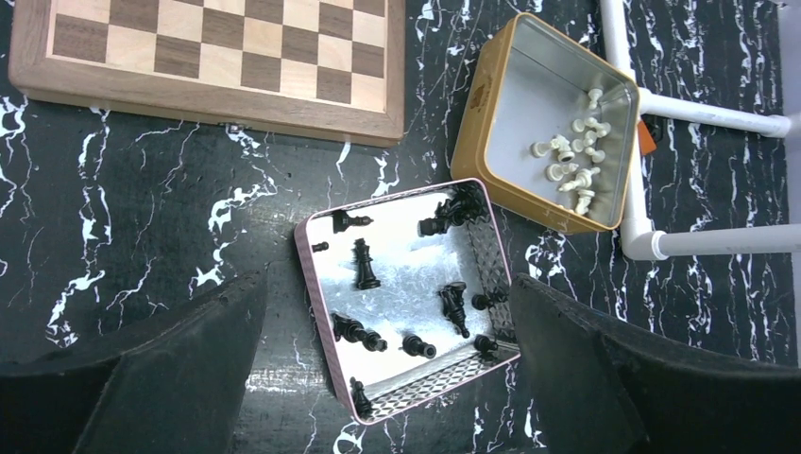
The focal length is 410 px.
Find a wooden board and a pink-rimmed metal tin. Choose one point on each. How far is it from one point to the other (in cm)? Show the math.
Wooden board: pixel (274, 65), depth ≈ 33.7 cm
Pink-rimmed metal tin: pixel (418, 262), depth ≈ 39.4 cm
Difference across the image ≈ 20.8 cm
Depth difference = 39.4 - 33.7 = 5.7 cm
Straight-line distance = sqrt(difference across the image^2 + depth difference^2) = sqrt(20.8^2 + 5.7^2) = 21.6 cm
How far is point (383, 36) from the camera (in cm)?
37.8
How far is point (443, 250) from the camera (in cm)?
40.6
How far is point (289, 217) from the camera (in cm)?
35.6
